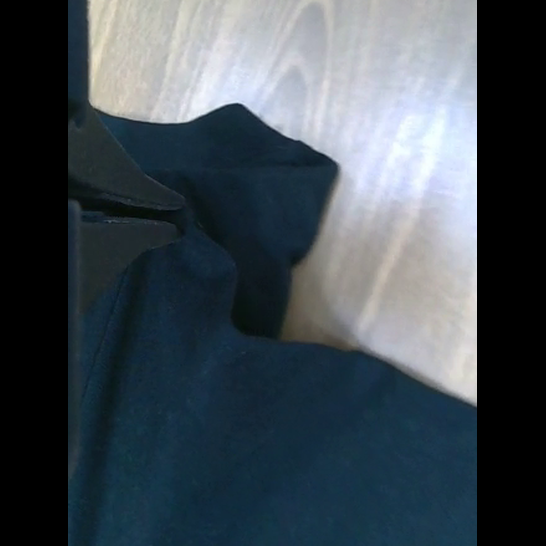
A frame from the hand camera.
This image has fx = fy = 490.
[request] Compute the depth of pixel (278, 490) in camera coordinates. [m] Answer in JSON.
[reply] {"answer_m": 0.200}
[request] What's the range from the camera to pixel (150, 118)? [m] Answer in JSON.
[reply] {"answer_m": 0.203}
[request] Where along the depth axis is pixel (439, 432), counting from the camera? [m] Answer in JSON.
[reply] {"answer_m": 0.183}
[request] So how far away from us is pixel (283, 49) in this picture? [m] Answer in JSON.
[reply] {"answer_m": 0.187}
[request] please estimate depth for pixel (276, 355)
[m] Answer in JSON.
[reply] {"answer_m": 0.193}
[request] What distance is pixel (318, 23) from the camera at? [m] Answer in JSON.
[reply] {"answer_m": 0.184}
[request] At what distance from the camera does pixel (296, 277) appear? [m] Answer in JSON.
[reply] {"answer_m": 0.193}
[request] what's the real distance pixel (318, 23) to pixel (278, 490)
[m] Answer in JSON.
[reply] {"answer_m": 0.184}
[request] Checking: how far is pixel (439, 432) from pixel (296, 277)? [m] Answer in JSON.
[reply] {"answer_m": 0.075}
